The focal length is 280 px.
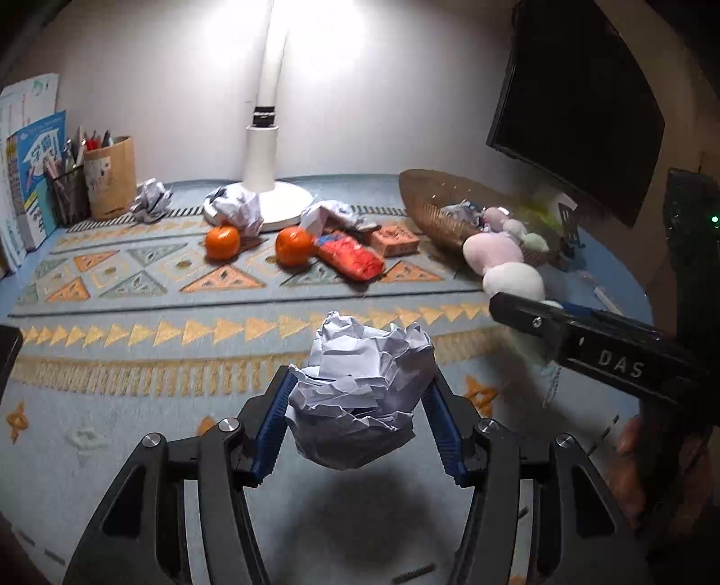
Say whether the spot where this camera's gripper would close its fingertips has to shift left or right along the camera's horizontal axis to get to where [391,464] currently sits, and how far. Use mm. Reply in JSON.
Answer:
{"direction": "right", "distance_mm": 22}

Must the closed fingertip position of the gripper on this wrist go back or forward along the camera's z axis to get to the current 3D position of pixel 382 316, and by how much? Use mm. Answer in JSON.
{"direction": "forward", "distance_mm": 120}

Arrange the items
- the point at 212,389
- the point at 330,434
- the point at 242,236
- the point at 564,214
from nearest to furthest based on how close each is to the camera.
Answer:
the point at 330,434
the point at 212,389
the point at 242,236
the point at 564,214

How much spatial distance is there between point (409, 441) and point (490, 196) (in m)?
0.464

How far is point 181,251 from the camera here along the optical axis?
26.7 centimetres

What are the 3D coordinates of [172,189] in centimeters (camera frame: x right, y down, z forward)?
(-32.3, -19.4, 37.6)

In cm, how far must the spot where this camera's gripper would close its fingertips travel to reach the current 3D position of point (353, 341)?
3.8

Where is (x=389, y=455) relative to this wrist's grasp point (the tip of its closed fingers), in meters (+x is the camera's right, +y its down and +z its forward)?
(0.021, 0.063, 0.024)

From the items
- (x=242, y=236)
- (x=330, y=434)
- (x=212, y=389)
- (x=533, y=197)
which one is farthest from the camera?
(x=533, y=197)

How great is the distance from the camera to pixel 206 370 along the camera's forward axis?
17.3cm

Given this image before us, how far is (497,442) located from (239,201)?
0.961 ft

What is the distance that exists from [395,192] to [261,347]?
40.5 cm

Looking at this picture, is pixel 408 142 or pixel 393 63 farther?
pixel 408 142

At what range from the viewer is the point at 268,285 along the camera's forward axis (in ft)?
0.827

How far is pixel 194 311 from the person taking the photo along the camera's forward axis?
0.210m

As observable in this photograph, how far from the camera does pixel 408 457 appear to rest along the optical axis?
15.5 cm

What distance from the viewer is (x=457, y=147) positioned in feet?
1.567

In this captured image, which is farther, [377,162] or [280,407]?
[377,162]

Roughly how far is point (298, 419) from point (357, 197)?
441 mm

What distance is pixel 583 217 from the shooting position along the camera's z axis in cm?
68.2

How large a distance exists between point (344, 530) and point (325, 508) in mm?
17

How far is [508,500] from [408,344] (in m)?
0.061

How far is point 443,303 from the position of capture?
0.923ft

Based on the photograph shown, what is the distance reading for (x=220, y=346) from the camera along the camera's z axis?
0.191 m

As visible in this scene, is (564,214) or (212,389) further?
(564,214)

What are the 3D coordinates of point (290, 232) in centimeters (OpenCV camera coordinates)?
(-6.5, -6.6, 26.1)

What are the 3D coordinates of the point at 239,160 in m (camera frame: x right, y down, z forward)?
(-0.199, -0.237, 0.395)
